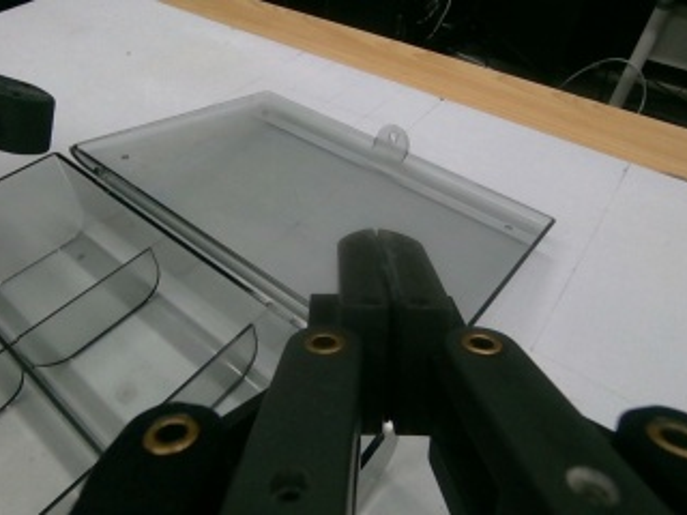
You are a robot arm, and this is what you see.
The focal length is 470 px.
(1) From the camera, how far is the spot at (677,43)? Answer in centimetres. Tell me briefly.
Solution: 124.8 cm.
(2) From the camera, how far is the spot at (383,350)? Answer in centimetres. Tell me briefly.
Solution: 7.5 cm.
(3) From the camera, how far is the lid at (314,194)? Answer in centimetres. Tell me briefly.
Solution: 24.8 cm.
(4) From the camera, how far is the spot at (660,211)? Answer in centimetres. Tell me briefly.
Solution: 23.8 cm.
